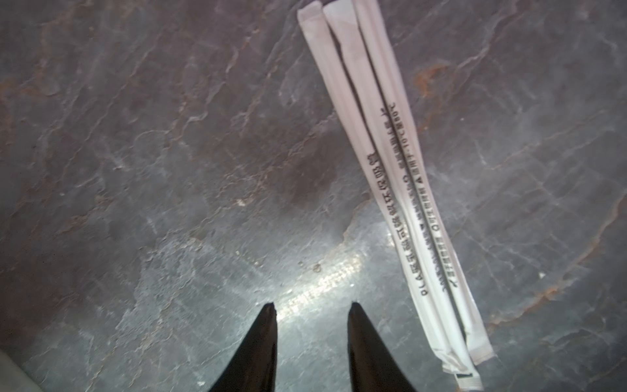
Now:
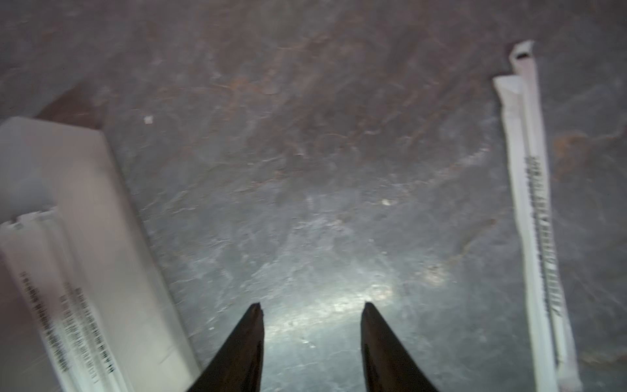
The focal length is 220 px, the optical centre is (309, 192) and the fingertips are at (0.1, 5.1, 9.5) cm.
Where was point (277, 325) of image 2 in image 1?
[164, 375]
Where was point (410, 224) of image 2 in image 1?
[276, 222]
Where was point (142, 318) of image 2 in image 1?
out of view
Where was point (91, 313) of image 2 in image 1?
out of view
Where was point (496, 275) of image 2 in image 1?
[385, 256]
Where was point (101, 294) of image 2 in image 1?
out of view
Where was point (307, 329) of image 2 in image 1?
[198, 370]
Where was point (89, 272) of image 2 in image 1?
out of view
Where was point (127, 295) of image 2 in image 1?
out of view
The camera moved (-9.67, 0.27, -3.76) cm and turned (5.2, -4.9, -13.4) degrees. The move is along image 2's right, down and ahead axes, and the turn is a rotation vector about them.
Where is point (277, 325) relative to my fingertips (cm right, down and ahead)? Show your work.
In image 1: (164, 375)
Lens distortion: small
Corrected for the turn = (164, 375) rotated by (-5.2, 4.9, 13.4) degrees = (140, 360)
Disparity in x = 140 − 277 = -137 px
Pixels from centre = 140 − 309 = -169 px
Depth = (focal length × move right − pixels from centre × move ahead) / disparity = (220 × (-9.67) − (-169) × (-3.76)) / (-137) = (-2127.4 − 635.44) / (-137) = -2762.84 / (-137) = 20.2 cm
Right of the camera ≈ -3.0 cm
Down from the camera ≈ 11.5 cm
From the fingertips = (right, down, depth) − fingertips = (-3.0, 11.5, 20.2) − (0.1, 5.1, 9.5) = (-3.1, 6.4, 10.7) cm
Would closing now pinch that exact spot? no
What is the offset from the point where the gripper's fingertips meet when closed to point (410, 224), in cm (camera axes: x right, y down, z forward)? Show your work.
In image 1: (276, 222)
Lens distortion: small
Corrected for the turn = (276, 222) rotated by (-5.2, 4.9, 13.4) degrees = (286, 236)
Disparity in x = 286 − 410 = -124 px
Pixels from centre = 286 − 309 = -23 px
Depth = (focal length × move right − pixels from centre × move ahead) / disparity = (220 × (-9.67) − (-23) × (-3.76)) / (-124) = (-2127.4 − 86.48) / (-124) = -2213.88 / (-124) = 17.9 cm
Right of the camera ≈ 8.2 cm
Down from the camera ≈ 2.4 cm
From the fingertips = (right, down, depth) − fingertips = (8.2, 2.4, 17.9) − (0.1, 5.1, 9.5) = (8.1, -2.7, 8.4) cm
Would closing now pinch that exact spot? no
